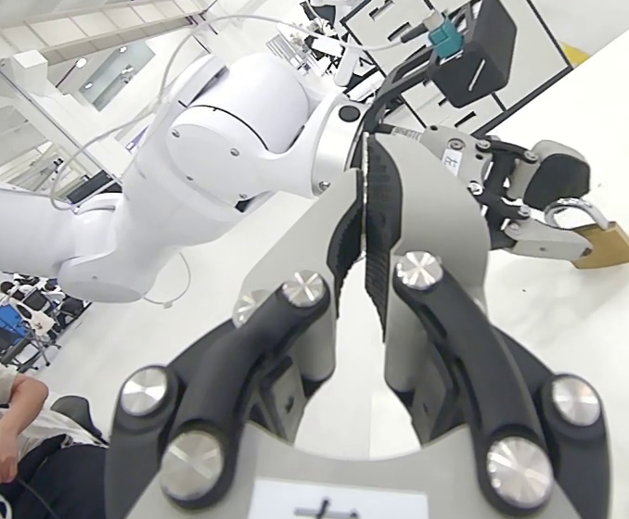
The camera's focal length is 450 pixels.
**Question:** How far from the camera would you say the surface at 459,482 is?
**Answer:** around 2.7 inches

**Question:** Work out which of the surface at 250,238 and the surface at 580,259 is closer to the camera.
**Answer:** the surface at 580,259

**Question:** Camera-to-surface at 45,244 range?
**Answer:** around 18.4 inches

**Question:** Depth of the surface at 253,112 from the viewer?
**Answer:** around 13.0 inches

